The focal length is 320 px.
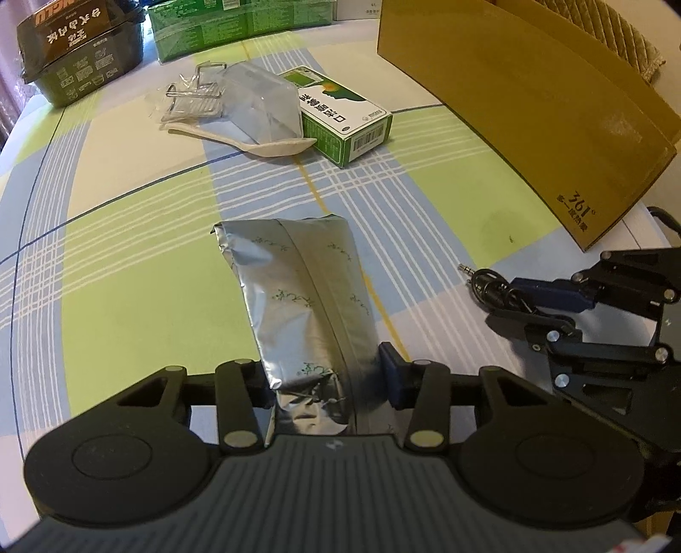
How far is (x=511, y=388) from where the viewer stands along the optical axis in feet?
0.258

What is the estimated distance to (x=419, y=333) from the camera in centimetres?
17.7

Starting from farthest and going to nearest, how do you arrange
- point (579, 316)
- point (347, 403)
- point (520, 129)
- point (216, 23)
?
1. point (216, 23)
2. point (520, 129)
3. point (579, 316)
4. point (347, 403)

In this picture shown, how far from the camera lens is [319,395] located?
101 millimetres

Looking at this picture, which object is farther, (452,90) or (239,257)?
(452,90)

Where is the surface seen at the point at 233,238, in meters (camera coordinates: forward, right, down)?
(0.125, -0.041, -0.014)

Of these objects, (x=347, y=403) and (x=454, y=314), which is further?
(x=454, y=314)

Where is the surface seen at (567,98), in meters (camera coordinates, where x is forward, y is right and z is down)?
(0.157, 0.170, -0.125)

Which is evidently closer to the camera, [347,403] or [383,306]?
[347,403]

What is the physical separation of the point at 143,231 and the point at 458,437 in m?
0.248

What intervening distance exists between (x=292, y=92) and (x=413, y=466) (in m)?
0.226

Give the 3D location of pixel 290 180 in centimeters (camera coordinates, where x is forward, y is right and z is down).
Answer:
(22.9, -3.3, -6.8)

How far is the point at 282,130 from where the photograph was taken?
0.218 metres

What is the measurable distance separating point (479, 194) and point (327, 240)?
156mm

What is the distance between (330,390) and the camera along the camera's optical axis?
10.2 centimetres

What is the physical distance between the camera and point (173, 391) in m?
0.079

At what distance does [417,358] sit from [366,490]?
13.1 cm

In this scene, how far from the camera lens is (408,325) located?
180mm

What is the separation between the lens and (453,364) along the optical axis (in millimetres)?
169

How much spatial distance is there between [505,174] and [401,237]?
13.1cm

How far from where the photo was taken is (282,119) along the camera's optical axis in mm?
209

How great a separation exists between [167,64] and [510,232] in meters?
0.461

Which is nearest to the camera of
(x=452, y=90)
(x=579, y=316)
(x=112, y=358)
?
(x=112, y=358)
